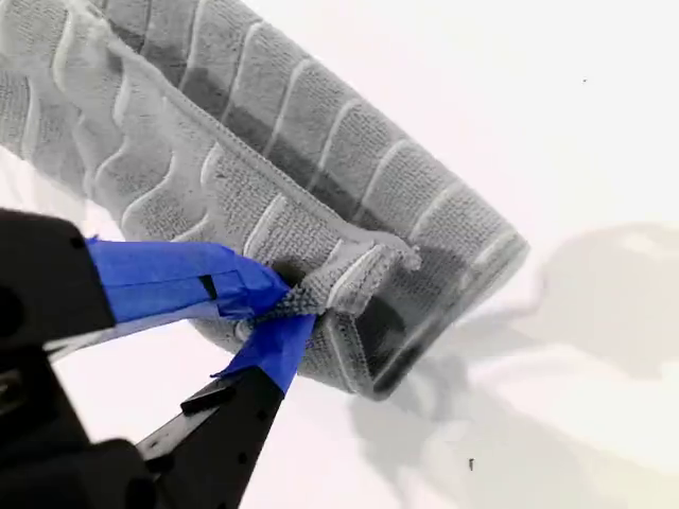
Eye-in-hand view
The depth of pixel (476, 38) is 167 millimeters.
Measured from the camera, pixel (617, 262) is 172 millimeters away.
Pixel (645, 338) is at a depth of 170 millimeters.
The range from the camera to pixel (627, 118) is 159 millimeters.
